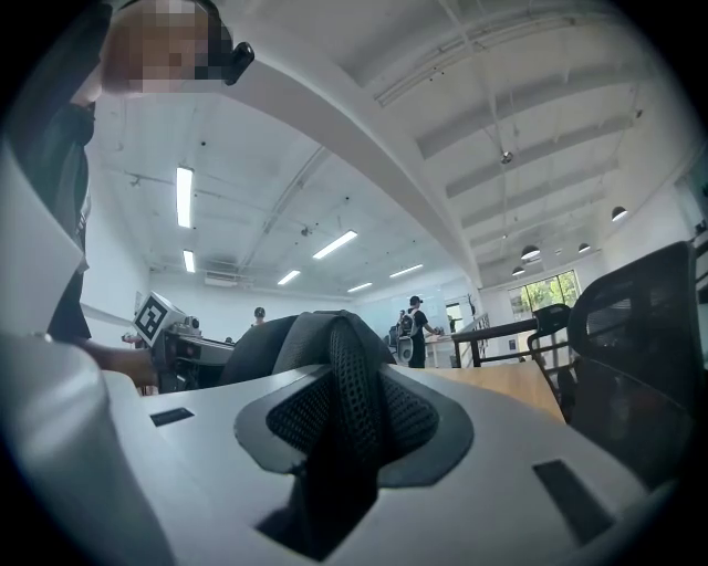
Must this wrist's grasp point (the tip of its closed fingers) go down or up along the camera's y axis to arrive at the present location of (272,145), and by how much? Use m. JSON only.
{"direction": "up", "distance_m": 1.893}

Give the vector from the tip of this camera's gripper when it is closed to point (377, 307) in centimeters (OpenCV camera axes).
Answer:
(98.2, 100.8, 663.6)

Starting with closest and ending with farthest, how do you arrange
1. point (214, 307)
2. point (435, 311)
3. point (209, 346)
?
point (209, 346) → point (214, 307) → point (435, 311)

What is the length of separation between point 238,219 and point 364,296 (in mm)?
5476

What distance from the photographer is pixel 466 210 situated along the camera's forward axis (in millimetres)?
3921

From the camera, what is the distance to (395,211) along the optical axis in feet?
12.578

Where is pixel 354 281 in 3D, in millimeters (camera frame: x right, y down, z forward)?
(27, -30, 7497)

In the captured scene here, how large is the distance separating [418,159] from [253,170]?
8.574 ft

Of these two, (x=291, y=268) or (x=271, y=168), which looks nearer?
(x=271, y=168)

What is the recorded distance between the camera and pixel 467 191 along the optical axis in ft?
10.582

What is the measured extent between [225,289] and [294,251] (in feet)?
9.166

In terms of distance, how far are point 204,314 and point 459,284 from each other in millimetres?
9080

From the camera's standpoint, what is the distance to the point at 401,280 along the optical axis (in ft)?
22.211

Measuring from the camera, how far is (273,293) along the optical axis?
234.31 inches

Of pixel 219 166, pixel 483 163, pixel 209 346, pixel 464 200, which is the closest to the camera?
pixel 209 346

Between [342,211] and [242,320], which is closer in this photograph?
[342,211]

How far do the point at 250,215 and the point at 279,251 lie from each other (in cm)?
192.4

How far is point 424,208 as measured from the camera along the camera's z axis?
147.5cm

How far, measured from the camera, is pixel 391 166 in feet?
3.287

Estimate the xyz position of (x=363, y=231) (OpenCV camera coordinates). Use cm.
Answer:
(26.3, -140.7, 453.6)

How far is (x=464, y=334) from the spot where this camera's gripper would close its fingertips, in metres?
1.549

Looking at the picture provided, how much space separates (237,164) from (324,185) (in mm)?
1511

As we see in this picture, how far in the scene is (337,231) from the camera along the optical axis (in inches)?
172.45

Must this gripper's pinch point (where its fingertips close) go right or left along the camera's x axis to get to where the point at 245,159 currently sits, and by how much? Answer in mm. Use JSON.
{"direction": "left", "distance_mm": 1545}

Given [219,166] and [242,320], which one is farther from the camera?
[242,320]

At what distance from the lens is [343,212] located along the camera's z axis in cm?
367.5

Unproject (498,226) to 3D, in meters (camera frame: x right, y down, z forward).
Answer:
(4.837, -1.879, 4.421)
